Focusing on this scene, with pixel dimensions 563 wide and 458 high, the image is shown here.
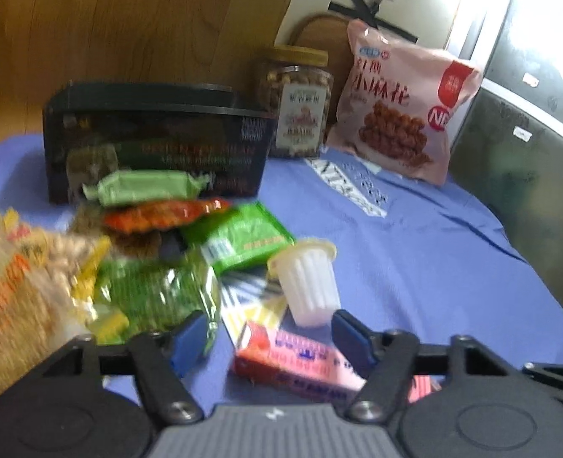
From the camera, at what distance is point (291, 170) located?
391mm

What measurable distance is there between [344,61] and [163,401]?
0.537 metres

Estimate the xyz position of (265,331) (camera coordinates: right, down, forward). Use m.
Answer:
(-0.008, 0.052, 0.155)

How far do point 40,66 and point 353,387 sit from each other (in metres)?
0.476

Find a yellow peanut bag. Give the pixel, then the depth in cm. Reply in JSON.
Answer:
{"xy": [14, 304], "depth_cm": 9.8}

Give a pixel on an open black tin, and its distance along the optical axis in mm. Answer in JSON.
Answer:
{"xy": [157, 139], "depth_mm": 234}

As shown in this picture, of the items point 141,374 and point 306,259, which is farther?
point 306,259

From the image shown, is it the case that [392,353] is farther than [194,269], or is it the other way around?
[194,269]

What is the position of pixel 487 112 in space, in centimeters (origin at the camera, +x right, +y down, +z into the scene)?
(43.9, -25.2, 53.2)

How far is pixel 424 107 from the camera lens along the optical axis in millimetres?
430

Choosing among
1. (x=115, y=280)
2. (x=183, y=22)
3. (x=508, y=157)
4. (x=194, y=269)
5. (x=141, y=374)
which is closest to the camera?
(x=141, y=374)

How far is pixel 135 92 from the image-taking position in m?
0.299

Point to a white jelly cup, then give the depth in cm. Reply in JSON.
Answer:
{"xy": [309, 287], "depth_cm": 18.9}

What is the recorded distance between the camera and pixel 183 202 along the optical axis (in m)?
0.214

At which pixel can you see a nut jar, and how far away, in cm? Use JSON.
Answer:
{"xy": [296, 101], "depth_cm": 38.8}

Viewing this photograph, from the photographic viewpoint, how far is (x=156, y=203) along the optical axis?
0.204m

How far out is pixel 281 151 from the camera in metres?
0.424

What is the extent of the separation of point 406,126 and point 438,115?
5.9cm

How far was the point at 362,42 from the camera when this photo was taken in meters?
0.437

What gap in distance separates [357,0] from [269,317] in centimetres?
52.4

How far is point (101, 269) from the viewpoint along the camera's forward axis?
0.540 feet

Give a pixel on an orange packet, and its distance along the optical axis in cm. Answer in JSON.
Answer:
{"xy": [165, 215], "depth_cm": 19.5}
